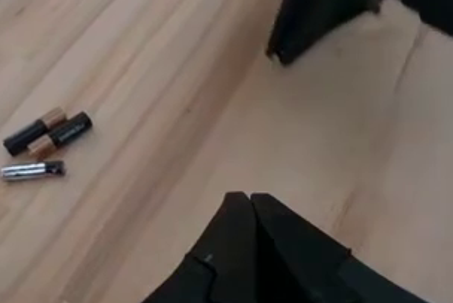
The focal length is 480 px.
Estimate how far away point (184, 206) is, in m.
0.331
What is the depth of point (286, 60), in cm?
35.4
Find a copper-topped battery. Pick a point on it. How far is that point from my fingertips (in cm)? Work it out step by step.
Where the fingertips would meet: pixel (250, 214), depth ≈ 11.0 cm
Copper-topped battery: pixel (42, 126), depth ≈ 35.3 cm
Forward = object depth - fingertip depth = 35.3 - 11.0 = 24.3 cm
Right of the fingertips ≈ -12.9 cm
Down from the fingertips ≈ -2.2 cm
Distance = √(forward² + right² + down²) = √(24.3² + (-12.9)² + (-2.2)²) = 27.6 cm
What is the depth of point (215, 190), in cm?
33.8
